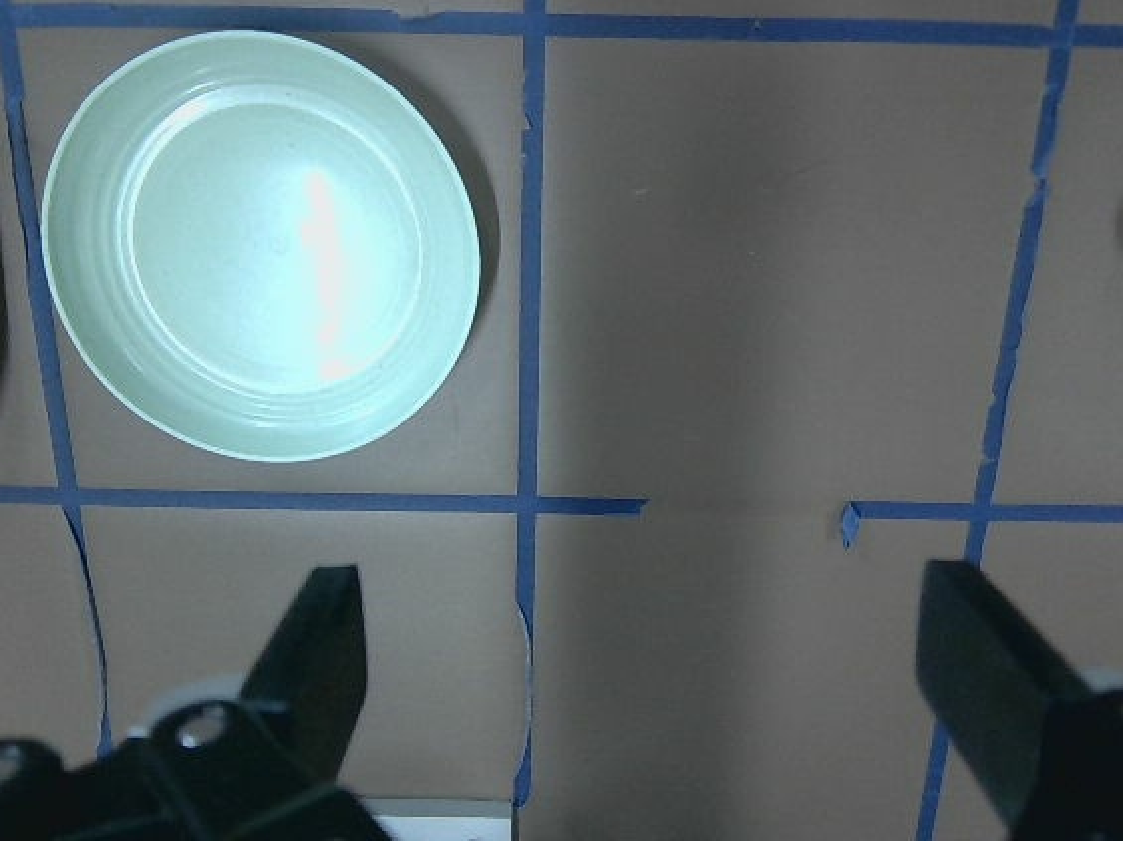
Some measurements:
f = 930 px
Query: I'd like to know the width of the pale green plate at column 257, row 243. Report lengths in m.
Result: I'd say 0.199 m.
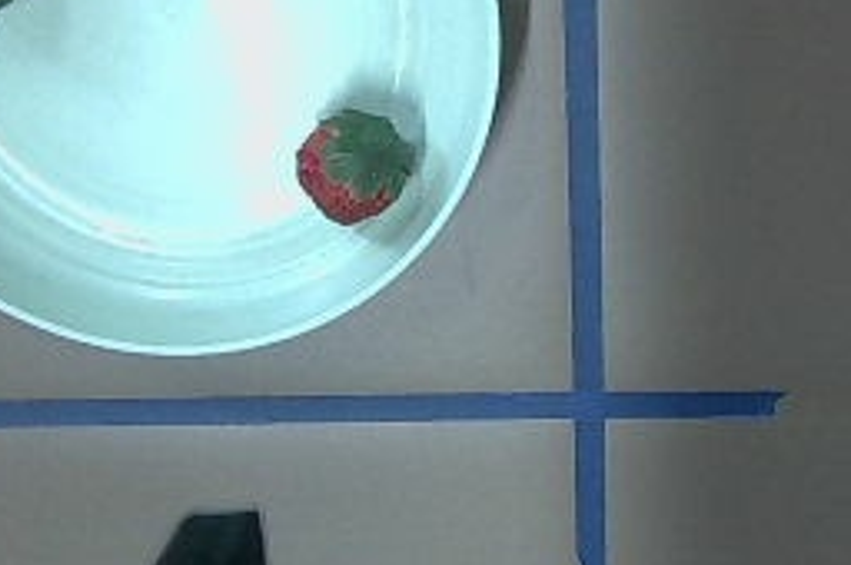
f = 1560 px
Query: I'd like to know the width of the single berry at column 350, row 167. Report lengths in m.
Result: I'd say 0.031 m.
